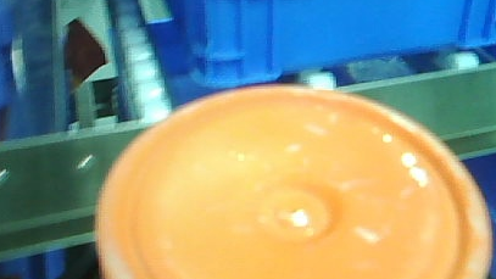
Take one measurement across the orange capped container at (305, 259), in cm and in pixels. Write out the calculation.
Real size: about 5.1 cm
Edge pixels: (99, 259), (489, 259)
Apparent size = 489 - 99 = 390 px
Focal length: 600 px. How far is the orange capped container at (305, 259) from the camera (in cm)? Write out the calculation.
Depth = focal length * real size / apparent size = 600 * 5.1 / 390 = 7.8 cm
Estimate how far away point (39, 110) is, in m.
0.478
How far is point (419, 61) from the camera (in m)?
0.625
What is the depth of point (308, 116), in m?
0.096
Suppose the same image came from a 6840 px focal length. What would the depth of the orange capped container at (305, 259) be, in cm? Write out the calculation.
Depth = focal length * real size / apparent size = 6840 * 5.1 / 390 = 89.4 cm
